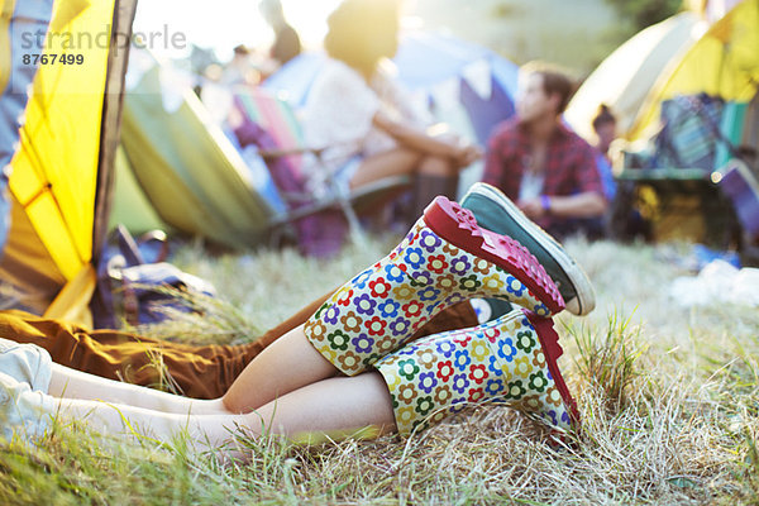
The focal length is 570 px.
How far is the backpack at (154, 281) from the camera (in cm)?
155.7
